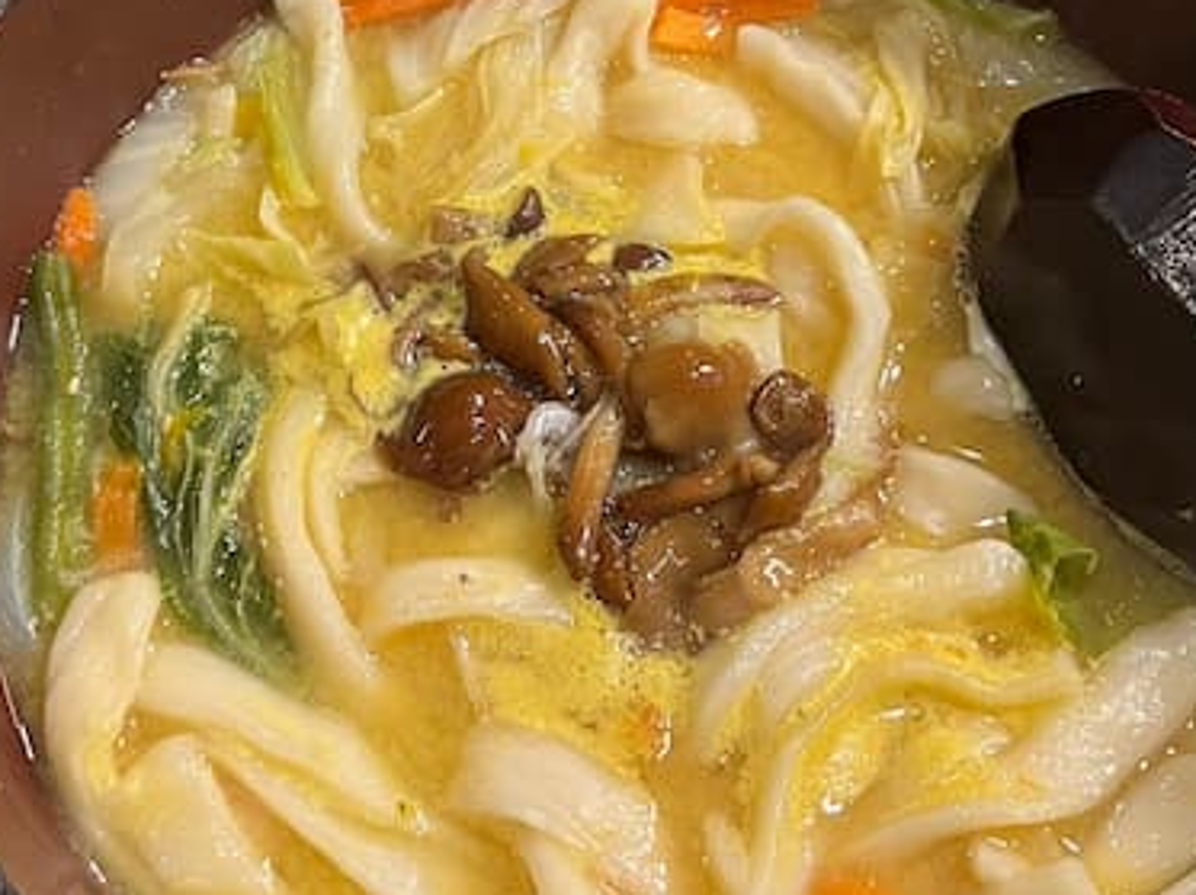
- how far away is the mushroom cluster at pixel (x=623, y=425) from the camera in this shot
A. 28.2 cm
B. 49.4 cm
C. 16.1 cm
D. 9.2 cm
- B.
